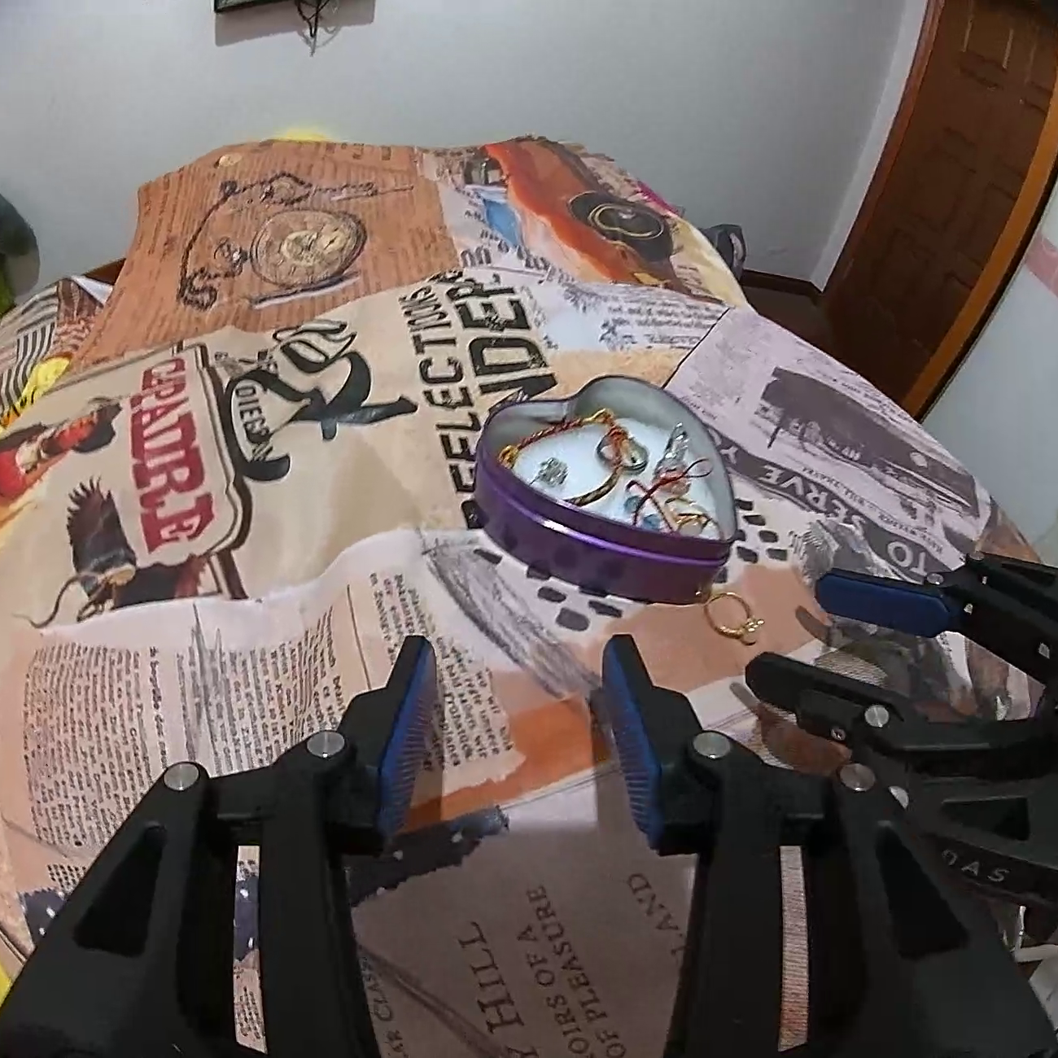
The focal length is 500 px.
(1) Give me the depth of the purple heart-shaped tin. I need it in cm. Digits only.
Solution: 16.4
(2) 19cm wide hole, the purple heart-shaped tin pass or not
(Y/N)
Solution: Y
